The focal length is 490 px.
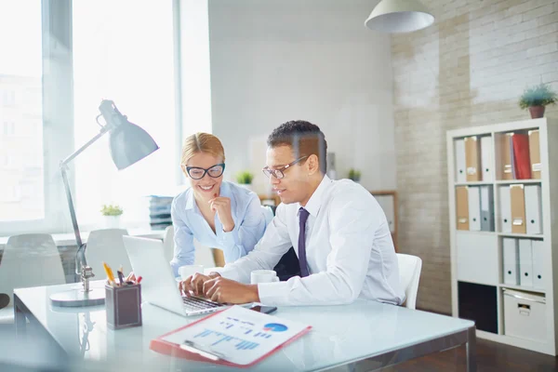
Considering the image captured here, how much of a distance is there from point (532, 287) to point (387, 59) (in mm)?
1428

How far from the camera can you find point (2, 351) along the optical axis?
5.11 feet

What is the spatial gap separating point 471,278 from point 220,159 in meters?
1.66

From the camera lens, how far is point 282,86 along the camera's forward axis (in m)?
2.62

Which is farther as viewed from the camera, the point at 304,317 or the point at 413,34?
the point at 413,34

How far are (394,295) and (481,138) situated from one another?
155cm

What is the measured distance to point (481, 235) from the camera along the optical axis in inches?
105

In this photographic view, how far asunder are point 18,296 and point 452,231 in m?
2.23

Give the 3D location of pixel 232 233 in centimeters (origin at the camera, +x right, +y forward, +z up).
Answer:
(-18, 189, -18)

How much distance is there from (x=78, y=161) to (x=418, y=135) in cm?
179

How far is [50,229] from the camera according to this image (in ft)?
6.41

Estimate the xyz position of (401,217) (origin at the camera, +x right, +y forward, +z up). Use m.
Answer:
(0.69, 2.79, -0.18)

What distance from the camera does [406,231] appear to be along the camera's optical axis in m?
2.79

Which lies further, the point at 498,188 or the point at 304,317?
the point at 498,188

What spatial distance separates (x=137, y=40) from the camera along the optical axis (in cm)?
219

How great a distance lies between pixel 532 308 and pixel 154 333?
2.12 metres

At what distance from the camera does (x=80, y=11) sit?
2023 mm

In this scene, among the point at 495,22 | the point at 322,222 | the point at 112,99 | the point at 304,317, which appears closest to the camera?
the point at 304,317

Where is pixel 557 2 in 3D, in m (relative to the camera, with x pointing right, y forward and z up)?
(1.23, 2.17, 0.81)

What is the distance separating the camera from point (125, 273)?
2133 millimetres

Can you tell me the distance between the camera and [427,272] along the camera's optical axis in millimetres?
2840

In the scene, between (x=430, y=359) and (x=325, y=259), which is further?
(x=325, y=259)

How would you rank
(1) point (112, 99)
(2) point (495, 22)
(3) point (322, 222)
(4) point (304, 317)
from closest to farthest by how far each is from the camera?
1. (4) point (304, 317)
2. (3) point (322, 222)
3. (1) point (112, 99)
4. (2) point (495, 22)
